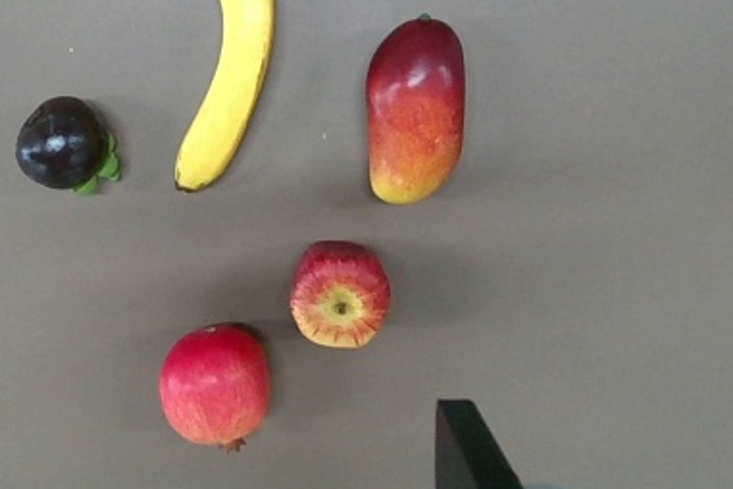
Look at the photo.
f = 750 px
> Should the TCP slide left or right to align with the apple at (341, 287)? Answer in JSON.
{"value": "right"}
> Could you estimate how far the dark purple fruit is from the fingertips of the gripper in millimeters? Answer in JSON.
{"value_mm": 348}
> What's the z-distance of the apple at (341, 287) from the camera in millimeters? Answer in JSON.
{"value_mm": 473}
